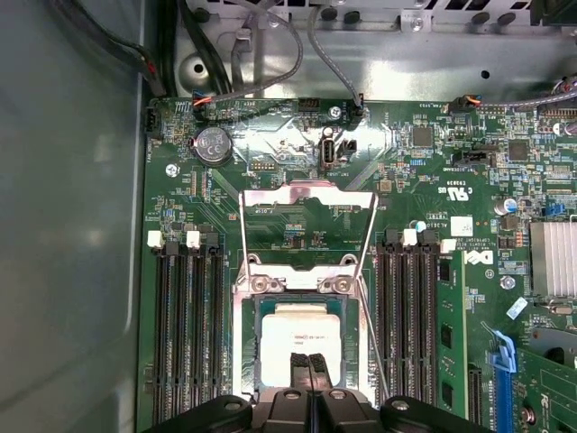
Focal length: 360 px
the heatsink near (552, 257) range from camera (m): 0.197
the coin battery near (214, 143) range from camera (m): 0.203
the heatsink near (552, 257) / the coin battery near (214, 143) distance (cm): 20.1
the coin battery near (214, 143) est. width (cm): 2.2
